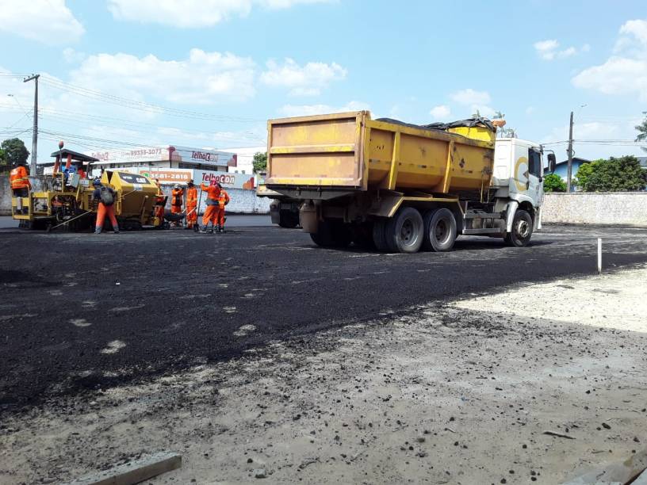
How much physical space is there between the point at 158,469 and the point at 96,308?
3.61 metres

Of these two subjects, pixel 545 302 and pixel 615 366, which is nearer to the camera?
pixel 615 366

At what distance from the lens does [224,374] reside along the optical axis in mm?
3990

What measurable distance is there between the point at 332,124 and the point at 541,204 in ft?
23.8

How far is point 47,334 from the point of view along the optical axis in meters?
4.81

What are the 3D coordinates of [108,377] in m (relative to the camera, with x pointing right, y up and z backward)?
(-1.40, -0.88, -3.84)

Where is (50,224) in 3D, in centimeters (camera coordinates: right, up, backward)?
(-760, 50, -1648)

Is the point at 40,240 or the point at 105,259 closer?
the point at 105,259

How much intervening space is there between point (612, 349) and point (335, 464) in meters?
3.25

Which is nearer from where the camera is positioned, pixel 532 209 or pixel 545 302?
pixel 545 302

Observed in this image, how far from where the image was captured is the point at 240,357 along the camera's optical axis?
4.37 m

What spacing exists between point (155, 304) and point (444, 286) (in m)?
3.75

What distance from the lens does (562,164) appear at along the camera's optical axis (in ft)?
247

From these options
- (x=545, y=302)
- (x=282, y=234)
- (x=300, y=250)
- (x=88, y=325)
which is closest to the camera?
(x=88, y=325)

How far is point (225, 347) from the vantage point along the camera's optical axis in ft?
15.2

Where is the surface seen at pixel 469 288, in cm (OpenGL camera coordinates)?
(194, -61, -788)

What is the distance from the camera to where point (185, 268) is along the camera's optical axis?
359 inches

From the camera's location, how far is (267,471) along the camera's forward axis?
267 centimetres

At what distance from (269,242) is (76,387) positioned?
34.6ft

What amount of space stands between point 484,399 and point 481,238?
14.9 metres

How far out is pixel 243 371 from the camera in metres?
4.07

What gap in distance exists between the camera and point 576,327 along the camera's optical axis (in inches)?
225

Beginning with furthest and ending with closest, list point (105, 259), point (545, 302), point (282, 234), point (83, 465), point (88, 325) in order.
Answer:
point (282, 234) → point (105, 259) → point (545, 302) → point (88, 325) → point (83, 465)
